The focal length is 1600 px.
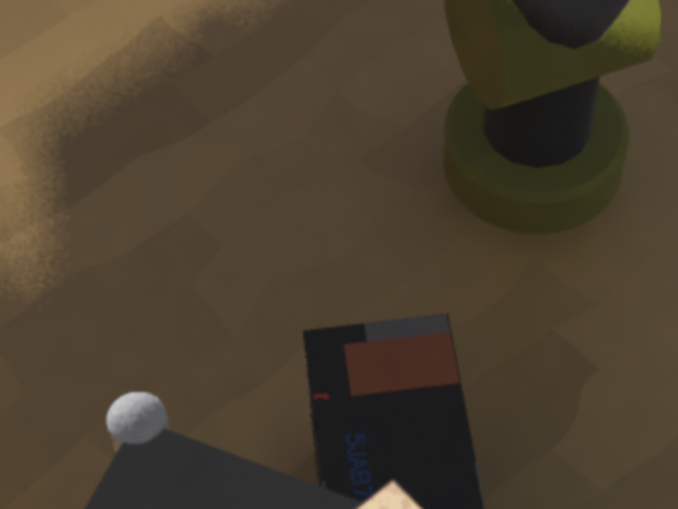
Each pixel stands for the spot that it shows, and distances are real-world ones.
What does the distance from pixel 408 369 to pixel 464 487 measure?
62 millimetres

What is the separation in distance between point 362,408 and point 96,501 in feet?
0.79

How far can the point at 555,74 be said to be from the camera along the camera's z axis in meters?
0.76

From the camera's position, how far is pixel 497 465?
0.78 metres

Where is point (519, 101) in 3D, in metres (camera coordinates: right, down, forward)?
(0.091, -0.076, 0.802)

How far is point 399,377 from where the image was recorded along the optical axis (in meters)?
0.70

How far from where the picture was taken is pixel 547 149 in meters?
0.83

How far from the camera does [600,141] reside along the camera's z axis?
849mm

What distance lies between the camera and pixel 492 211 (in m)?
0.85

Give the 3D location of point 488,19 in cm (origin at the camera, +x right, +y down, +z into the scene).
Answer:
(7.0, -11.0, 74.9)

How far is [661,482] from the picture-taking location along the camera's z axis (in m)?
0.77

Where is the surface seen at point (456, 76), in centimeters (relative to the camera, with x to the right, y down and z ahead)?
(6.8, -10.3, 92.5)

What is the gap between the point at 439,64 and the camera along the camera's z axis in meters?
0.93

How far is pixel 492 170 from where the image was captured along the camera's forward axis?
33.05 inches
